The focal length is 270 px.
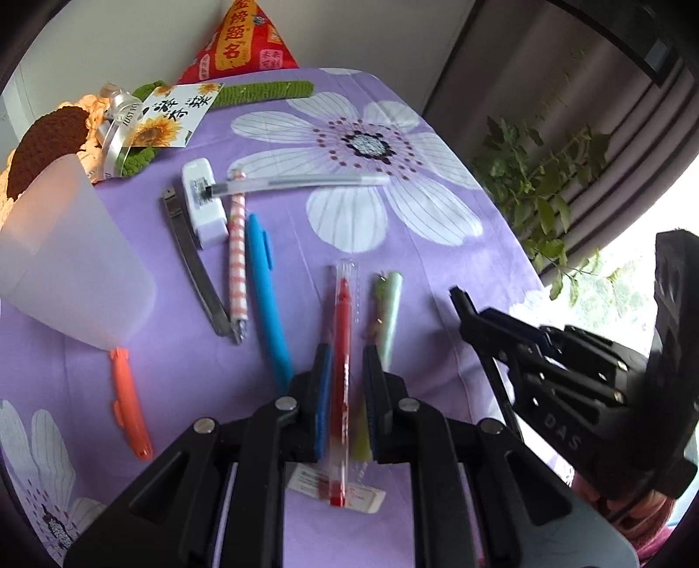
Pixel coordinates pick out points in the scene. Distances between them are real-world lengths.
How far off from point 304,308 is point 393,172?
0.497 feet

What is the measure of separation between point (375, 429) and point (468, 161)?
51.6 cm

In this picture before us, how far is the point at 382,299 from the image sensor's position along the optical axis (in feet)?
0.55

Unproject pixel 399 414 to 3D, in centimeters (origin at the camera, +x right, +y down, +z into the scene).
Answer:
(1.5, 4.0, 7.6)

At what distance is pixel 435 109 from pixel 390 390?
90.6 centimetres

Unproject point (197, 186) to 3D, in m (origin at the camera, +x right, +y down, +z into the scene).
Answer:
(-0.108, -0.070, 0.157)

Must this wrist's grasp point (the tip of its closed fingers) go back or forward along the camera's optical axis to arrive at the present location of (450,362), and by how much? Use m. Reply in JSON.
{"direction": "forward", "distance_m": 0.032}

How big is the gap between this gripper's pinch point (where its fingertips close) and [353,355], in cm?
2.2

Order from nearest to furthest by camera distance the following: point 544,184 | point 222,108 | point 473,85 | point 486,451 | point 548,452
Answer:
1. point 486,451
2. point 548,452
3. point 222,108
4. point 544,184
5. point 473,85

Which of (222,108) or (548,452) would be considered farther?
(222,108)

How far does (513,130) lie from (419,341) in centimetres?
44.2

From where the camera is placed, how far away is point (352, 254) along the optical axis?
181mm

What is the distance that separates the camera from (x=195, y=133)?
0.20 meters

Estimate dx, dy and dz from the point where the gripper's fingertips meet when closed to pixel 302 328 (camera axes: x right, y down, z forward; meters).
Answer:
(-0.028, -0.010, 0.022)

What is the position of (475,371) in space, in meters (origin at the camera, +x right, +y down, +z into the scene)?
(0.085, 0.059, 0.163)

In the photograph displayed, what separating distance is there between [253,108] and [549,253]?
618 mm

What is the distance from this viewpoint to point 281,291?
0.521 ft

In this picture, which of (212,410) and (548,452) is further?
(548,452)

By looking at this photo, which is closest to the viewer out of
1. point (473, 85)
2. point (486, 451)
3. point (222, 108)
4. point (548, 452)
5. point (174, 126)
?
point (486, 451)

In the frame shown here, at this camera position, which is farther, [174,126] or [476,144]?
[476,144]

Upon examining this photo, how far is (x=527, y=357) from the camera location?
10.7 cm

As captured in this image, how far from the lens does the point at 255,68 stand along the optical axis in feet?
0.95

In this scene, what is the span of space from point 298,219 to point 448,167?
0.582ft

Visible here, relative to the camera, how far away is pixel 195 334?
135mm

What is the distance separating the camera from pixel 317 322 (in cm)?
15.6

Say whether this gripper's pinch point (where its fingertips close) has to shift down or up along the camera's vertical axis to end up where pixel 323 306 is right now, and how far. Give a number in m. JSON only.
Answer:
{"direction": "up", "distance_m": 0.022}

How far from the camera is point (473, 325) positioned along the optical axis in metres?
0.15
